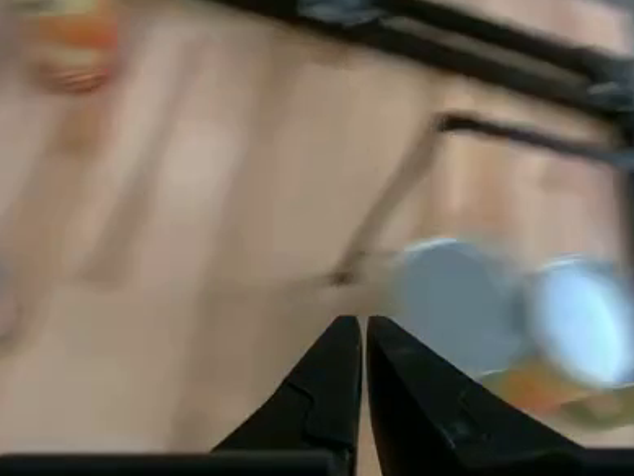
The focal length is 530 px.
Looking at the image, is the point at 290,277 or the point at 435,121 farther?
the point at 435,121

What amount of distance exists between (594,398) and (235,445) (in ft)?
0.994

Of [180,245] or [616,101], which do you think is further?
[616,101]

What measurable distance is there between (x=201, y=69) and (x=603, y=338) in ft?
1.159

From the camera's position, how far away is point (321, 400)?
0.228 ft

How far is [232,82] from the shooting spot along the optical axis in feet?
1.445

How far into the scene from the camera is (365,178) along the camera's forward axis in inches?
16.93

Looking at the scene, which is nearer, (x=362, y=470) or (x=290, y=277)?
(x=362, y=470)

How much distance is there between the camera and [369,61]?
48.9cm

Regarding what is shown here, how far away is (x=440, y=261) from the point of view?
246 mm

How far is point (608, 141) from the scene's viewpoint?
51.7cm

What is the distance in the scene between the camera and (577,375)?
23.5 centimetres

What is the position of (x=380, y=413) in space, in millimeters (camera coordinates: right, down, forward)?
(11, 30, 89)

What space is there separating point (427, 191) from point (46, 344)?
0.987 feet

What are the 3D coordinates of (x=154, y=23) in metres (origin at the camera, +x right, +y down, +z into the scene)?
(-0.136, -0.179, 0.449)

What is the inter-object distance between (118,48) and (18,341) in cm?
24.3

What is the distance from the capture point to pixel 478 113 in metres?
0.492

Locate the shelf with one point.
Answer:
(520, 144)
